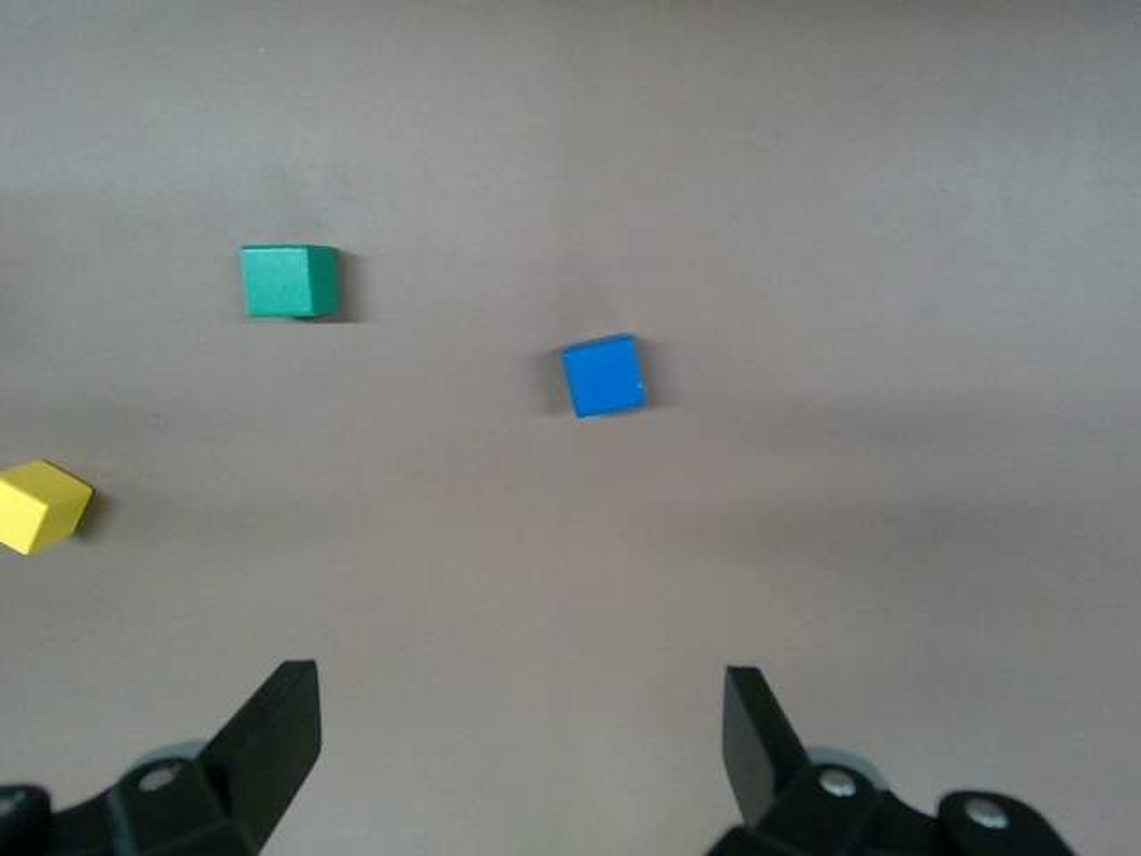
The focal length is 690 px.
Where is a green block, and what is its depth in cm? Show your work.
Position in the image: (291, 277)
Edge pixels: (245, 280), (337, 280)
Span in pixels = 337 - 245 = 92 px
Real span ≈ 6.3 cm
Distance from the camera = focal length × real span / span in pixels = 690 × 6.3 / 92 = 47.2 cm
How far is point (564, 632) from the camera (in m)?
0.584
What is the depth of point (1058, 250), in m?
0.498
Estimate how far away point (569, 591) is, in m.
0.575
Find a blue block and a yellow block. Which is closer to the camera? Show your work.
Blue block: at (603, 375), depth ≈ 48.5 cm
Yellow block: at (41, 498), depth ≈ 53.6 cm
Depths: 48.5 < 53.6
Answer: blue block
